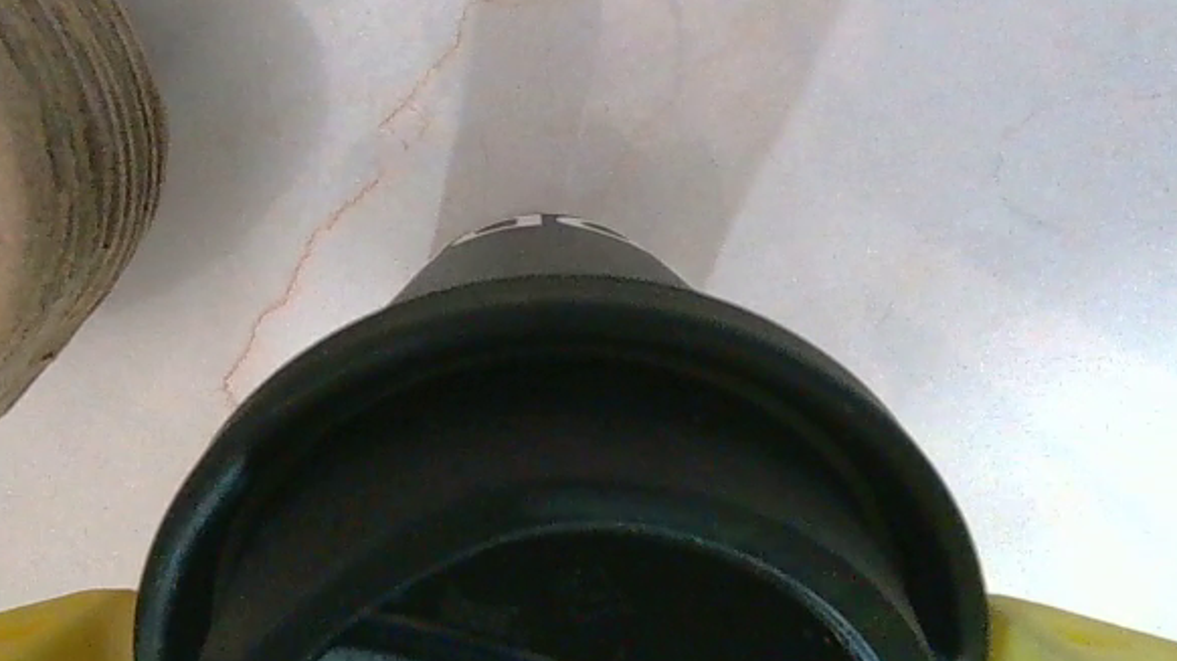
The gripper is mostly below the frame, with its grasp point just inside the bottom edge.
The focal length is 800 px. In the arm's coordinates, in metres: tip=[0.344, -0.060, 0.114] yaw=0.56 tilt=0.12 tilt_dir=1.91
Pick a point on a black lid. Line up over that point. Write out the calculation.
Black lid: at (561, 532)
Where the gripper would land: (547, 631)
Offset right in the picture ≈ 0.000 m
Offset up in the picture ≈ 0.027 m
Picture right, in the arm's axes = (cos(yaw), sin(yaw)) = (cos(0.56), sin(0.56)) = (0.847, 0.531)
Picture up, in the arm's axes = (-sin(yaw), cos(yaw)) = (-0.531, 0.847)
Move = offset right × picture right + offset up × picture up = 0.000 × (0.847, 0.531) + 0.027 × (-0.531, 0.847) = (-0.014, 0.023) m
Target = tip + move = (0.344, -0.060) + (-0.014, 0.023) = (0.330, -0.037) m
Length of the move = √((-0.014)² + 0.023²) = 0.027 m
Already lined up (within 0.02 m)? 0.027 ≥ 0.02, so no
